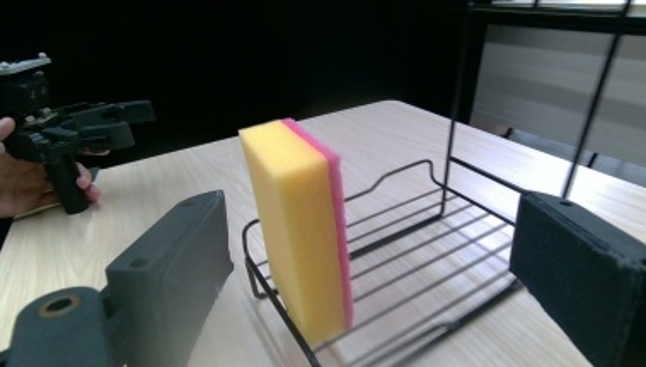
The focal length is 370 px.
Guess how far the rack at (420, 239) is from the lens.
33.1 centimeters
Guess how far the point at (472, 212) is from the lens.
36.1 centimeters
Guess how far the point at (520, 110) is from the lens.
139.6 centimeters
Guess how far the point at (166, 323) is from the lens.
6.7 centimeters
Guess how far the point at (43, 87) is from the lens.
37.8 centimeters
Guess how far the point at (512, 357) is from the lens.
22.4 centimeters
